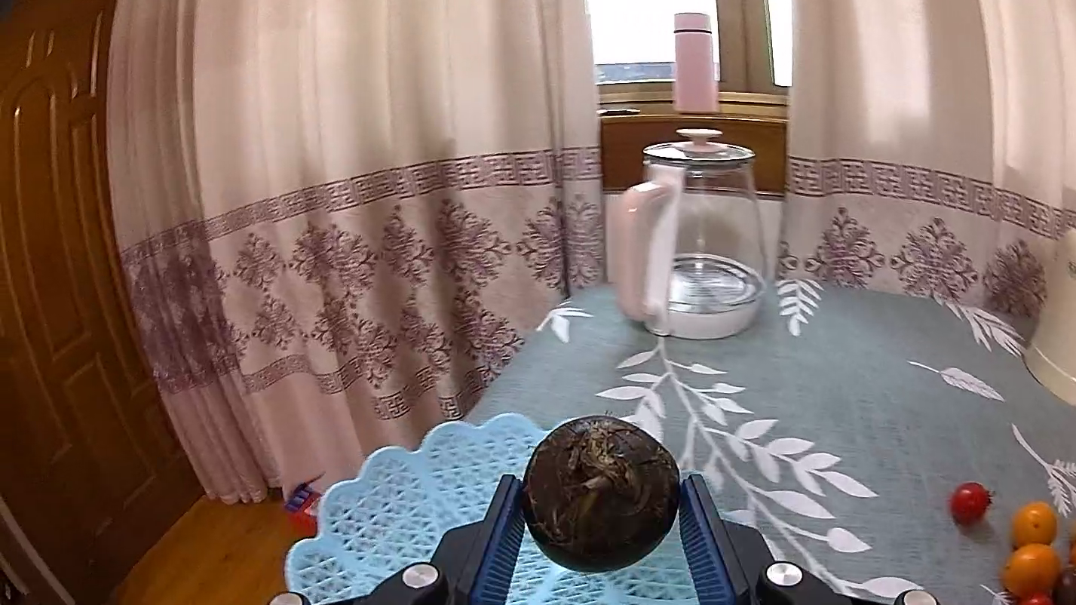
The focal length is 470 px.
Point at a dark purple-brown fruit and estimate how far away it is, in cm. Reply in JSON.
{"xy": [601, 485], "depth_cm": 10.9}
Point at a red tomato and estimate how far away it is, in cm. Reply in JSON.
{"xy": [970, 502], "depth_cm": 23.2}
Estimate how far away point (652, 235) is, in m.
0.420
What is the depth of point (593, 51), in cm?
54.6
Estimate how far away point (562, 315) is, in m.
0.525
